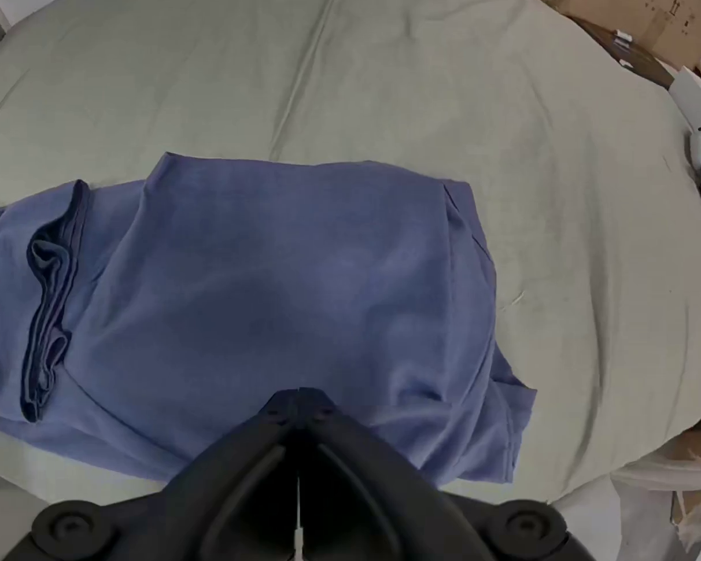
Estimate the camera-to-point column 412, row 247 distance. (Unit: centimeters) Roughly 14.4 cm
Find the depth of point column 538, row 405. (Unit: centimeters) Roughly 15.9 cm
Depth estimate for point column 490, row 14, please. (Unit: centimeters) Roughly 31.4 cm
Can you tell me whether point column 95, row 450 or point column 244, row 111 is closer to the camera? Point column 95, row 450
